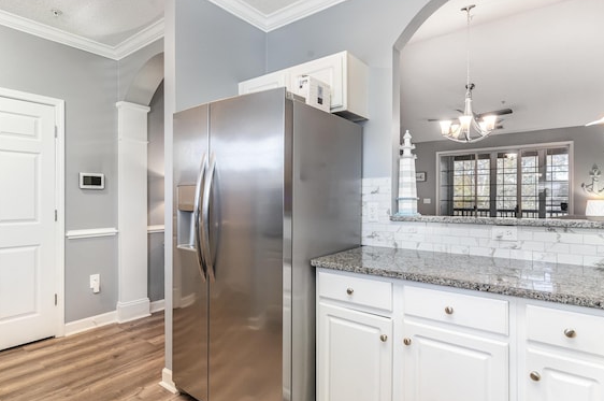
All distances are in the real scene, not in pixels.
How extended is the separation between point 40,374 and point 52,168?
1.66m

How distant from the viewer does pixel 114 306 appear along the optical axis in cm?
345

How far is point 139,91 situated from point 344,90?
236 cm

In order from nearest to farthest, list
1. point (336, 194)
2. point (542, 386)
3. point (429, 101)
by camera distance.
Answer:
point (542, 386) < point (336, 194) < point (429, 101)

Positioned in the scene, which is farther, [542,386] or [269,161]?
[269,161]

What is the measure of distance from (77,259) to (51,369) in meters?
1.01

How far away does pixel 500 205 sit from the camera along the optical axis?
22.5 feet

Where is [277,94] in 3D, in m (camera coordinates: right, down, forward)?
(-0.11, -0.50, 1.62)

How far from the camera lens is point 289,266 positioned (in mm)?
1617

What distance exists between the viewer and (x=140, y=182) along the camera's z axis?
3568 mm

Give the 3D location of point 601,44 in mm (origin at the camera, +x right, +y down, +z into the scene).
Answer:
(3458, -1799, 3744)

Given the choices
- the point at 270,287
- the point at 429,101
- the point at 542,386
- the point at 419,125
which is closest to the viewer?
the point at 542,386

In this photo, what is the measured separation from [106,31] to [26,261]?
2.06 meters

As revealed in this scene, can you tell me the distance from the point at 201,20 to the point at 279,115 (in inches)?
48.2

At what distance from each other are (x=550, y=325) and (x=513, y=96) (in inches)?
200

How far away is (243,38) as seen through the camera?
2625 millimetres

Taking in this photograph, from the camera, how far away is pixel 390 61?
2130 mm

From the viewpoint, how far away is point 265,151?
1658 millimetres

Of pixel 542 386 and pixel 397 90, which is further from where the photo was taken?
pixel 397 90

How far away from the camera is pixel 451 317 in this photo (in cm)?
132

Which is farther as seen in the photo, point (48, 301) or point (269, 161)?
point (48, 301)

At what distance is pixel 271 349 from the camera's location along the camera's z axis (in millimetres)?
1629

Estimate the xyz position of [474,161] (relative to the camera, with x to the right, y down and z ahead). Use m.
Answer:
(3.70, -0.83, 7.07)
